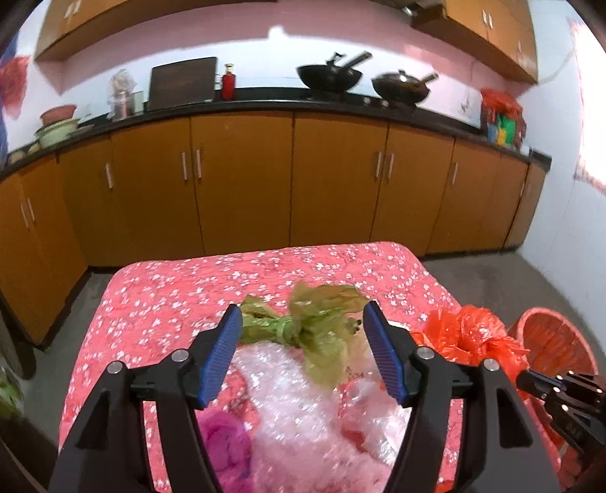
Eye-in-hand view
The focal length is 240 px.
1. Depth reading at the pink floral table at x=157, y=289?
30.6 cm.
2. which one is more distant the point at x=465, y=273 or the point at x=269, y=174
The point at x=465, y=273.
3. Please tell me the depth of the point at x=283, y=255 as seen from the camera.
39.9 cm.
4. How far are the pink floral table at x=157, y=289 and the point at x=477, y=102 from each other?
221.8 cm.
5. dist the point at x=449, y=160 to the point at x=288, y=376?
115.4 cm.
